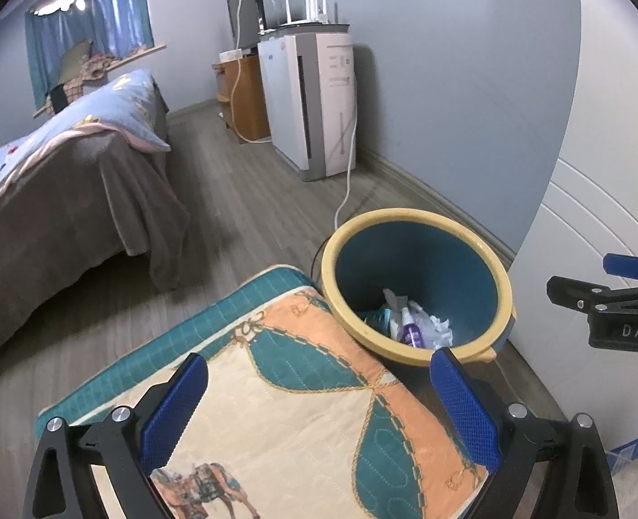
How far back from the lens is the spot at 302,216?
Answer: Approximately 34.9 in.
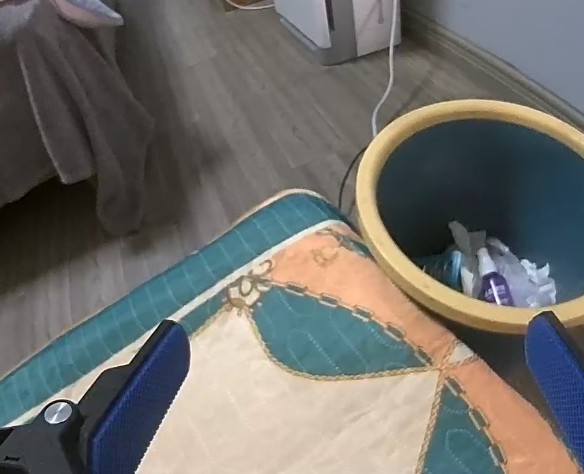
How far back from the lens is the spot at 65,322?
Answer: Approximately 25.9 in.
